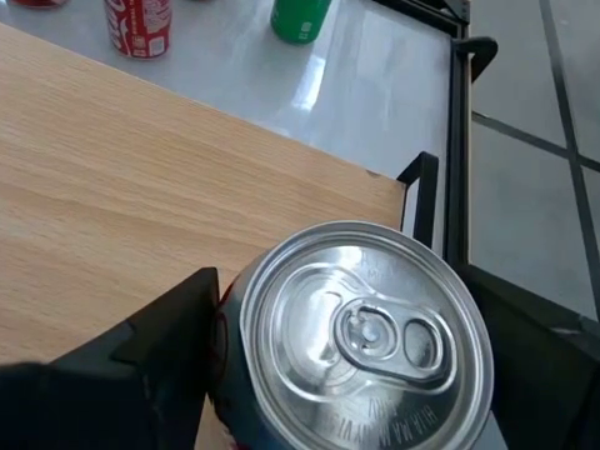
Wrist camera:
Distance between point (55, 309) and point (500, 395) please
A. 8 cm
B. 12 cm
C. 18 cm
C.
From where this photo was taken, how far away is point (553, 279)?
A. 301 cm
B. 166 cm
B.
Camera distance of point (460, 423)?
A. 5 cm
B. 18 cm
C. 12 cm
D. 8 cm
D.
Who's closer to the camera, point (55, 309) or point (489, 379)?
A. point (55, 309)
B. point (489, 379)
B.
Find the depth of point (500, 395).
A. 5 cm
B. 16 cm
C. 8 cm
C.
